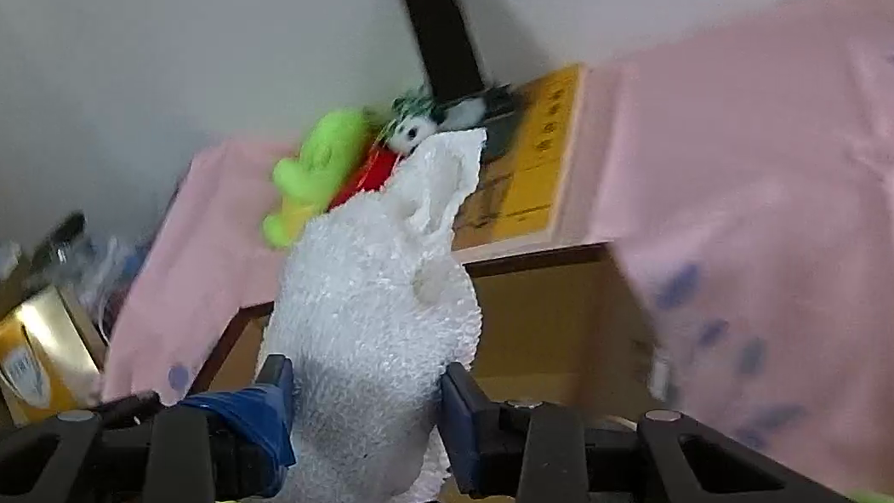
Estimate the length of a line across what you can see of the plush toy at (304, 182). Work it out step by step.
Real size ≈ 18.8 cm
Opposite edges: (262, 225), (369, 118)
Size in pixels = sqrt((369 - 262)^2 + (225 - 118)^2) = 151 px
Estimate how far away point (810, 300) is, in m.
0.295
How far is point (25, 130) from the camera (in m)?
1.152
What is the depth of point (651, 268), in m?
0.398
